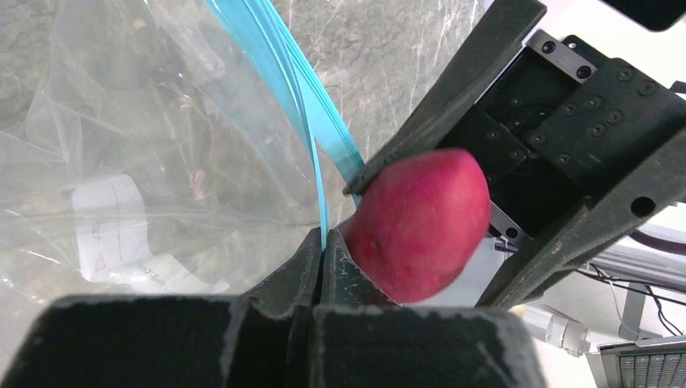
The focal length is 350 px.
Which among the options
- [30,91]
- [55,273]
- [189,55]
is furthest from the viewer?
[189,55]

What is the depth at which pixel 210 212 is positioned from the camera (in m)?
0.322

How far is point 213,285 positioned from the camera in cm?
33.5

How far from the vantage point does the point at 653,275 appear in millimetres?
639

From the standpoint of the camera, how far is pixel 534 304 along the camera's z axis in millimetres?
831

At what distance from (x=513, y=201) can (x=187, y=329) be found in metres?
0.178

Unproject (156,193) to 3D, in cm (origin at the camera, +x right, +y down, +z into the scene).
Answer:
(-15.3, -0.2, 28.7)

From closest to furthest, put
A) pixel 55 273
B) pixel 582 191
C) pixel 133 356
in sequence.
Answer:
pixel 133 356, pixel 582 191, pixel 55 273

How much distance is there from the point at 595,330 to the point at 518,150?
0.825m

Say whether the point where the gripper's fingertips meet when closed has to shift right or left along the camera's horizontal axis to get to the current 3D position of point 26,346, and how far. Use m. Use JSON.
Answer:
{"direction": "left", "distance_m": 0.023}

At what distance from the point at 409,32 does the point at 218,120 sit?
12.35 inches

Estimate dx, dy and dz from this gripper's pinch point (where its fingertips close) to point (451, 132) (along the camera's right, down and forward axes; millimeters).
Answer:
(64, -51, 34)

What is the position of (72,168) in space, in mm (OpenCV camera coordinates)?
(-192, -20, 246)

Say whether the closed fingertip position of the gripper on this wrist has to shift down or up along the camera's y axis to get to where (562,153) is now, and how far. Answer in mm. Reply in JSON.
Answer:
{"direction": "up", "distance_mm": 38}

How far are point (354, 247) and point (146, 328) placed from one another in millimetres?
114

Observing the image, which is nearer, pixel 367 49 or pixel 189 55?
pixel 189 55

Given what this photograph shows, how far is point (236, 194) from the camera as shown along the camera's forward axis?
33.9 cm

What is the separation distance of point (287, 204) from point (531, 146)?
264mm

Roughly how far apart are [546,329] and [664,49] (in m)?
0.576

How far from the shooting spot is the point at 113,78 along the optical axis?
10.03 inches

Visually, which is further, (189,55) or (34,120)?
(189,55)

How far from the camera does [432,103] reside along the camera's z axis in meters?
0.153

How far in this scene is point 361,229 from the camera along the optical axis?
142 mm

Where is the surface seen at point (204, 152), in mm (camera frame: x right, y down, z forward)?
(-123, -39, 310)

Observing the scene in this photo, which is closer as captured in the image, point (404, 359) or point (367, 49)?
point (404, 359)

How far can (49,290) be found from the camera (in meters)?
0.246

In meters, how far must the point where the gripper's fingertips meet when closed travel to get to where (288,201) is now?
0.239
